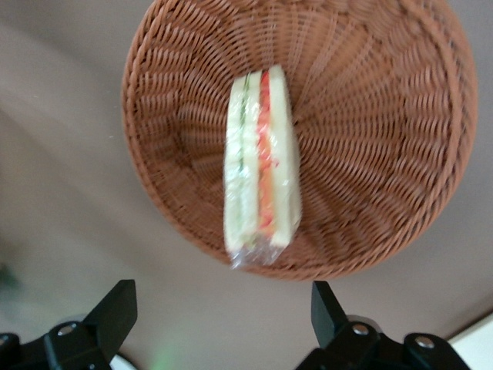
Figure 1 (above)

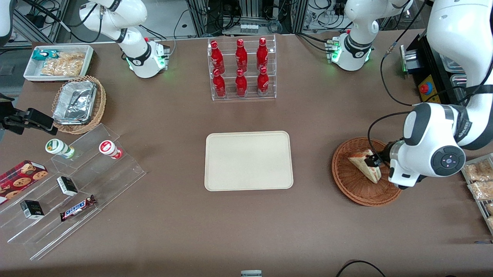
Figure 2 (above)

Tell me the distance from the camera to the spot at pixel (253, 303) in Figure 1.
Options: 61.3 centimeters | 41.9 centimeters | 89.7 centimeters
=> 41.9 centimeters
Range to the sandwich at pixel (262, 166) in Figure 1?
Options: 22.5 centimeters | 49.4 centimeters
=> 22.5 centimeters
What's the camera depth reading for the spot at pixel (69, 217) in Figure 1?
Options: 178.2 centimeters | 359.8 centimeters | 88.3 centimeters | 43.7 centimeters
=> 43.7 centimeters
